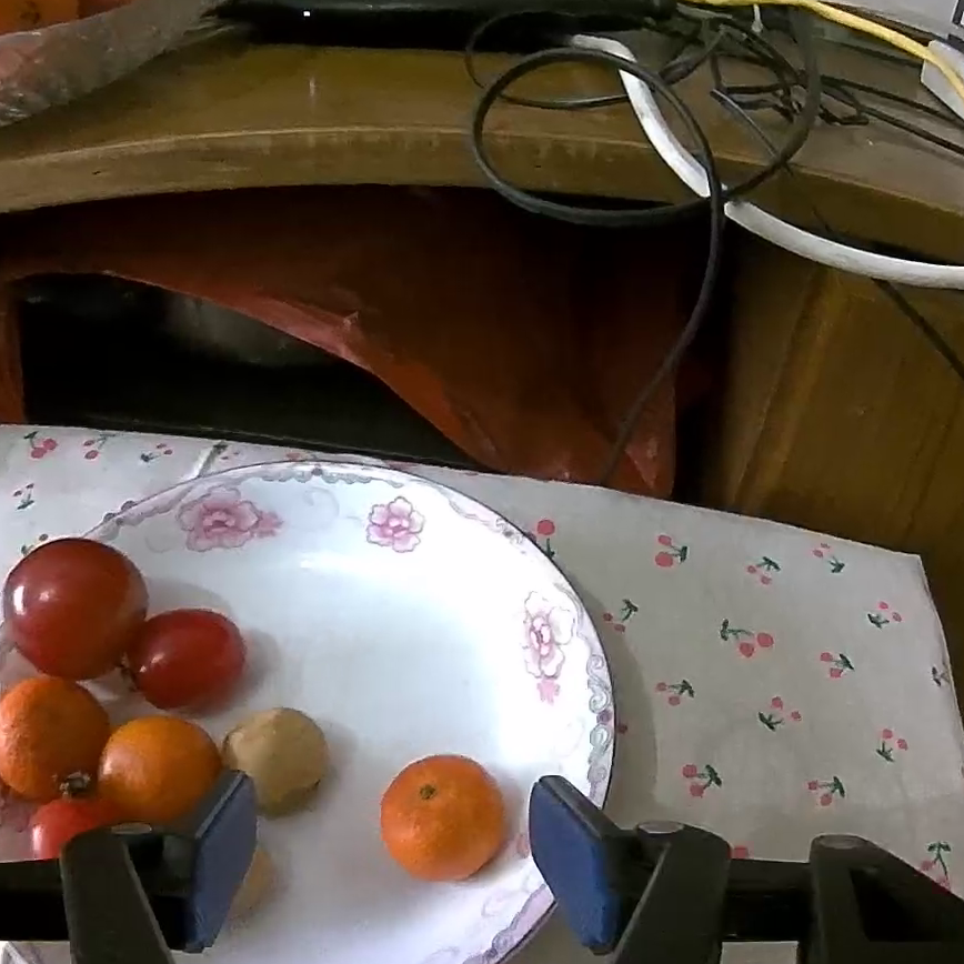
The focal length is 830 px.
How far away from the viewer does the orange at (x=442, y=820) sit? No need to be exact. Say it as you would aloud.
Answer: One hundred ninety-one millimetres
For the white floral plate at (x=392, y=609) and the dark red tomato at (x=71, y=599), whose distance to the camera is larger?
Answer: The white floral plate
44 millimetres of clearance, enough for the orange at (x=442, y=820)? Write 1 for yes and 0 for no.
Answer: 1
